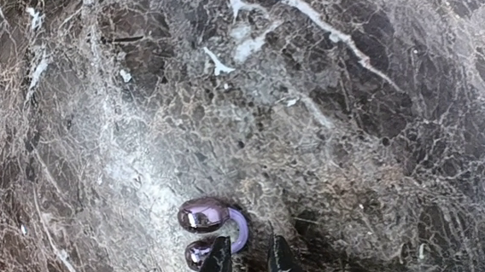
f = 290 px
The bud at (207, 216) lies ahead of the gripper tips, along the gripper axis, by 1.2 centimetres.
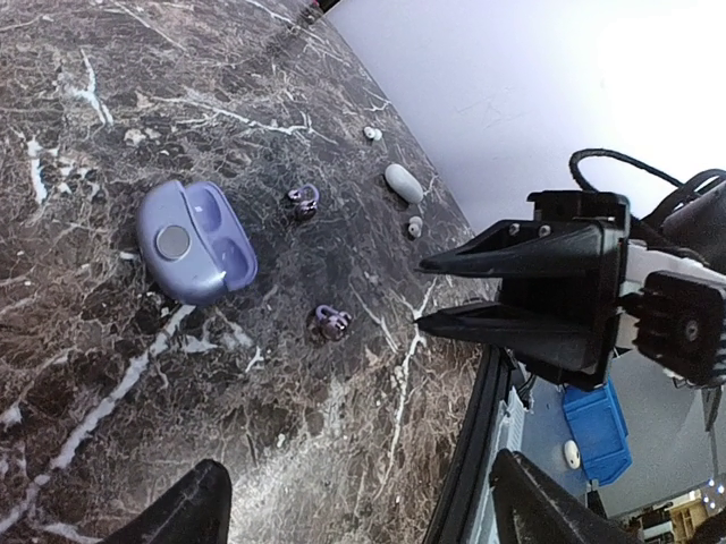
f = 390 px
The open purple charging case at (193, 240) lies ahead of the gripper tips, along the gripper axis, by 9.5 centimetres.
